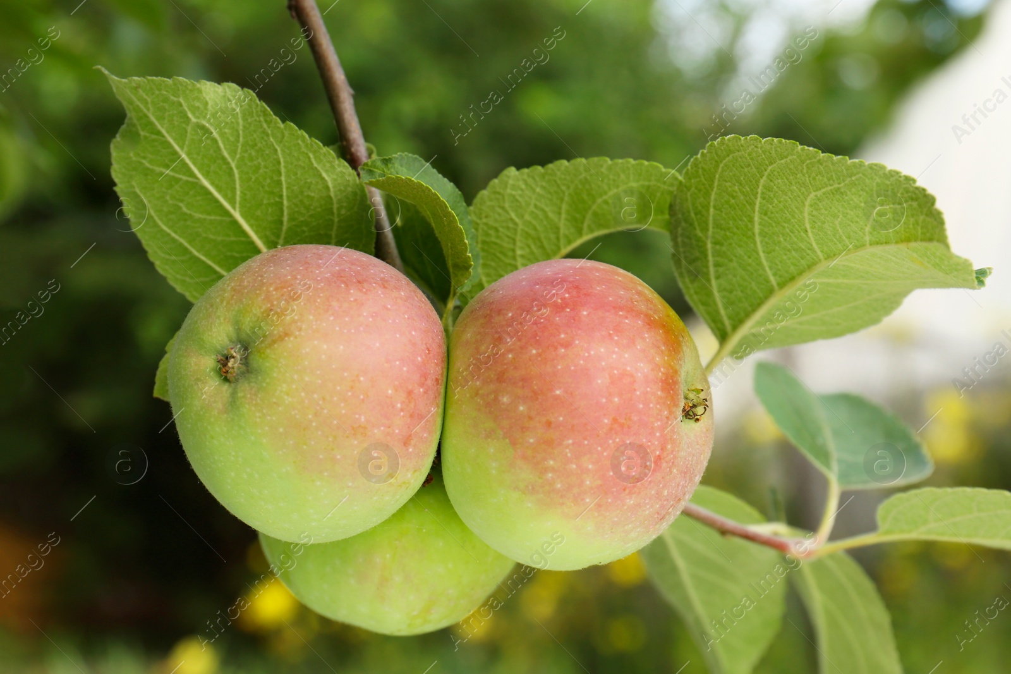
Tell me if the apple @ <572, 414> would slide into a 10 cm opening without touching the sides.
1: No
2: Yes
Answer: 2
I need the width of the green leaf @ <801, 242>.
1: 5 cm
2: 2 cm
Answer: 1
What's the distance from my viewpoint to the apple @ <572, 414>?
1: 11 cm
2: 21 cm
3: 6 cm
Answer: 2
